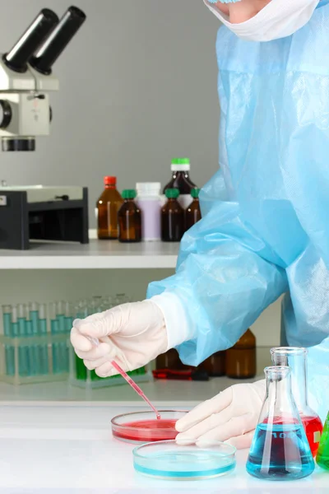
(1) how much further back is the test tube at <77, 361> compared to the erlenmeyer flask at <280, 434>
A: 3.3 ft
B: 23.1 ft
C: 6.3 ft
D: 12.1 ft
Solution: A: 3.3 ft
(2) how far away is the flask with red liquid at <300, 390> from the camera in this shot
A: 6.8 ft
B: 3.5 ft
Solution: B: 3.5 ft
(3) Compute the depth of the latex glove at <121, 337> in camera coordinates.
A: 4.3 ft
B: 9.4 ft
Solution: A: 4.3 ft
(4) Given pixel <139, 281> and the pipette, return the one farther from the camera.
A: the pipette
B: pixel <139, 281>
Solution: B: pixel <139, 281>
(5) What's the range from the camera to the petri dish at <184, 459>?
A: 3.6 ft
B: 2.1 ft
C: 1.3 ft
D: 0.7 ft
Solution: A: 3.6 ft
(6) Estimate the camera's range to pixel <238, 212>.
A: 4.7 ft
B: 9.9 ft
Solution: A: 4.7 ft
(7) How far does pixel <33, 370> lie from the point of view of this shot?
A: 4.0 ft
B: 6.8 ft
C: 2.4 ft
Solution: B: 6.8 ft
